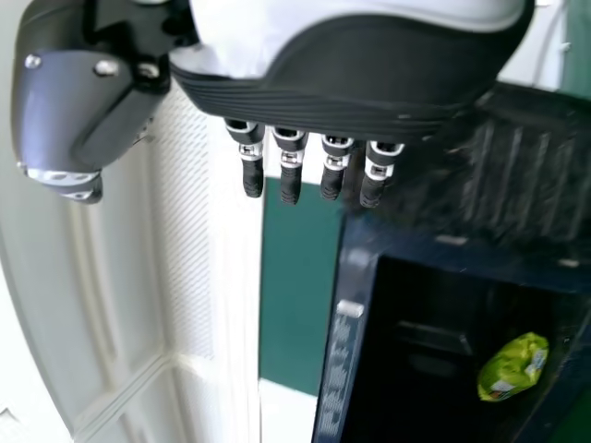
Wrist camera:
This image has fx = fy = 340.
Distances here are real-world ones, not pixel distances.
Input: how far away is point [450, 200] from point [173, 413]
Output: roughly 131.8 cm
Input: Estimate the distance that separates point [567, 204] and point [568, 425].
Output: roughly 23.7 cm
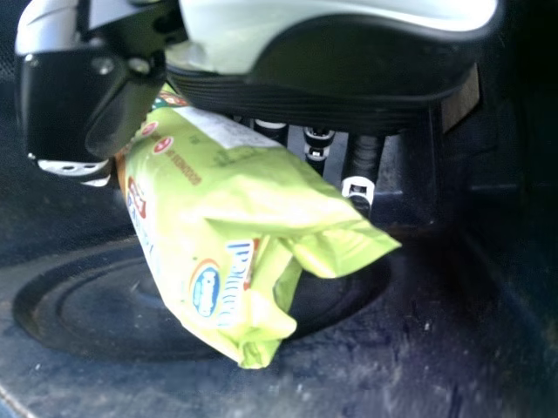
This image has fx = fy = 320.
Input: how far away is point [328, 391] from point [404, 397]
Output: roughly 1.9 cm
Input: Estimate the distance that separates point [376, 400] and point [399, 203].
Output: roughly 24.3 cm
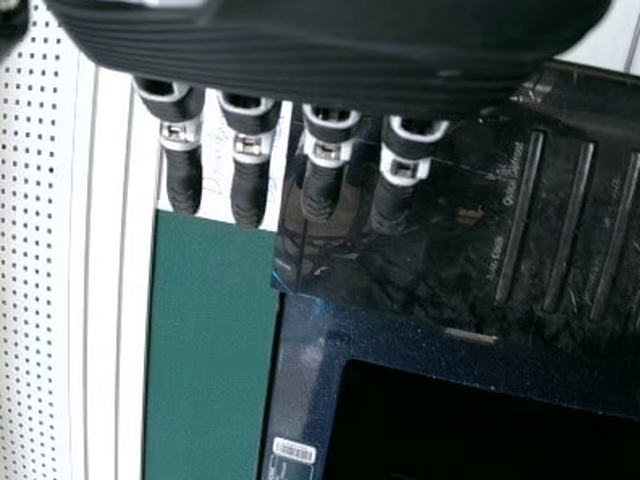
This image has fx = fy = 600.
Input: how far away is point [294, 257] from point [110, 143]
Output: roughly 56.8 cm
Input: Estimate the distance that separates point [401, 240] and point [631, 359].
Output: roughly 9.6 cm
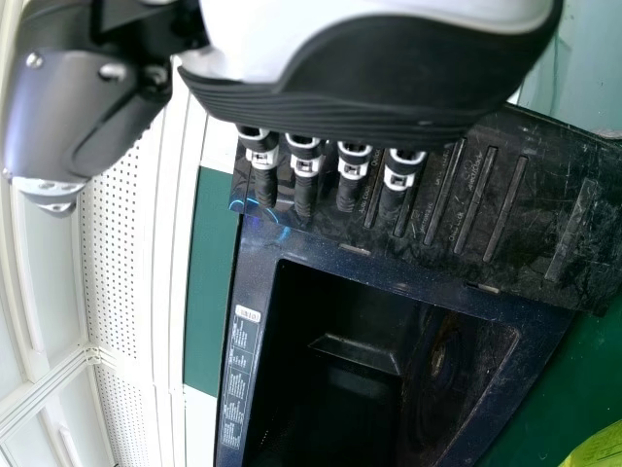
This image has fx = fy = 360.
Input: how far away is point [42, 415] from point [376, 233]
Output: roughly 107.7 cm
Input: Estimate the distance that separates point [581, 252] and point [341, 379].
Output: roughly 41.5 cm
